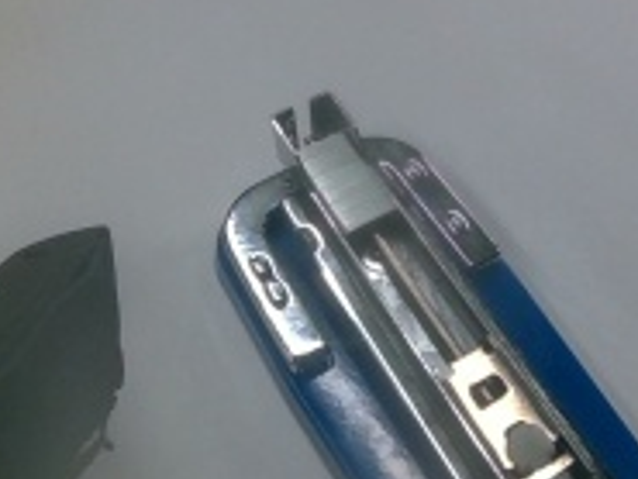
what is distance of pixel column 312, row 263 to the camera

6.3 inches

what is distance of pixel column 232, row 394 to the camera

6.7 inches

what is distance of pixel column 129, row 446 to the camera

6.5 inches

what is distance of pixel column 422, row 287 to the camera

5.7 inches

what is distance of pixel column 208, row 342 to the camera

7.0 inches

